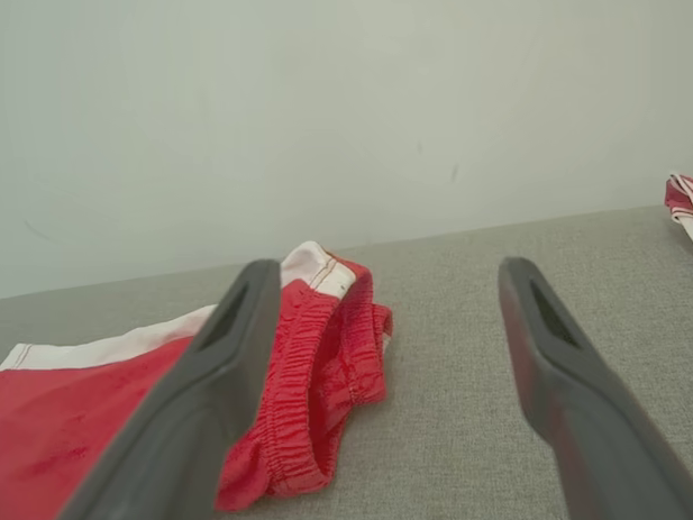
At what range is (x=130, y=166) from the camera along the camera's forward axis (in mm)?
687

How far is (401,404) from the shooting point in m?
0.28

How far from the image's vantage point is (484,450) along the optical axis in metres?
0.24

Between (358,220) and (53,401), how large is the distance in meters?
0.39

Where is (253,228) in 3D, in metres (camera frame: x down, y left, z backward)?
(-0.038, 0.109, -0.685)

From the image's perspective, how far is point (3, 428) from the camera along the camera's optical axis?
1.018 ft

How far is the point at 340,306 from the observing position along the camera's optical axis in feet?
0.93

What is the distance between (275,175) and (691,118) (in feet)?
1.46

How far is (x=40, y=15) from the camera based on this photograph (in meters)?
0.63

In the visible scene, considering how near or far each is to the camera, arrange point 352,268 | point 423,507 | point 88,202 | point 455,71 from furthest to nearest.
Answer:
point 88,202 > point 455,71 > point 352,268 > point 423,507

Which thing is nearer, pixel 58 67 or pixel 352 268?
pixel 352 268

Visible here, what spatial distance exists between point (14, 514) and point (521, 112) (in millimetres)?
500

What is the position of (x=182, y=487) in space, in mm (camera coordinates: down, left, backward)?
(27, 19, -71)

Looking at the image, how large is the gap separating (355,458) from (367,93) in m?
0.41

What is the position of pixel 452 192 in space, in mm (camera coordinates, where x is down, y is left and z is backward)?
(-74, -118, -600)

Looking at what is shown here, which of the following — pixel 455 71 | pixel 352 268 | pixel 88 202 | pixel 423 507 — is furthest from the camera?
pixel 88 202

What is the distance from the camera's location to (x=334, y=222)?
65.5 cm

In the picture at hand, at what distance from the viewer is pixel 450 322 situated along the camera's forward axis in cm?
32.8

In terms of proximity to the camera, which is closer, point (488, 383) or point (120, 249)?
point (488, 383)

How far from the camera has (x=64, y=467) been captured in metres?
0.28

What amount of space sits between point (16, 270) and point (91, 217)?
169mm

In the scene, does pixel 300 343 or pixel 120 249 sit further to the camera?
pixel 120 249

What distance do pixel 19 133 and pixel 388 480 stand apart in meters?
0.67
